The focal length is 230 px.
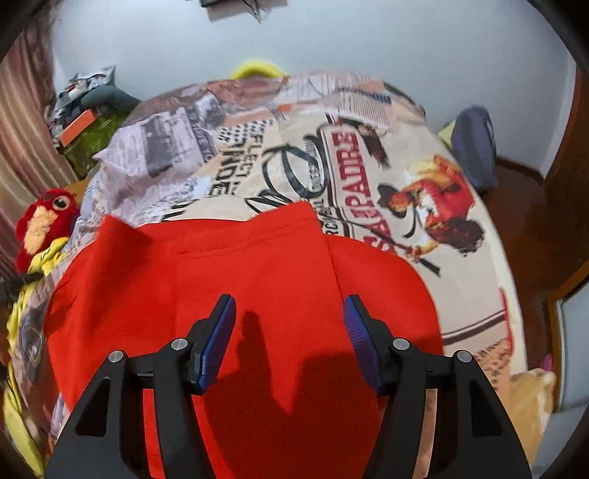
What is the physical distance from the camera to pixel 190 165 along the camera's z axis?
381 mm

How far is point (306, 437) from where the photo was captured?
8.8cm

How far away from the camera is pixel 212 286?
0.16m

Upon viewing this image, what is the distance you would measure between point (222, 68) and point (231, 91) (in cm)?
84.2

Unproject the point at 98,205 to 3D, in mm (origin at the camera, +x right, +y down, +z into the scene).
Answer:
(-442, -89, 387)

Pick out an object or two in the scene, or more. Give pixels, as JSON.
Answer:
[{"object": "brown floor", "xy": [523, 206]}, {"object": "blue-grey bag", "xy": [475, 147]}]

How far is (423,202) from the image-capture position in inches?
10.29

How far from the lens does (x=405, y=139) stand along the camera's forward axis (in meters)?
0.30

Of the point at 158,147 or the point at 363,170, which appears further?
the point at 158,147

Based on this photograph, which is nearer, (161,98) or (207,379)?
(207,379)

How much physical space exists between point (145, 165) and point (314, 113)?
333mm

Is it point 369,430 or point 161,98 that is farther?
point 161,98

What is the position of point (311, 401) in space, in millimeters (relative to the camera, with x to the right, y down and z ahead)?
(13, 87, 102)

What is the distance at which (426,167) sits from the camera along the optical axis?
0.28m

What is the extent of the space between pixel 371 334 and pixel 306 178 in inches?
9.45

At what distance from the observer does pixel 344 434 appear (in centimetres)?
8.7

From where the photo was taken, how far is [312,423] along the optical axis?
94 millimetres
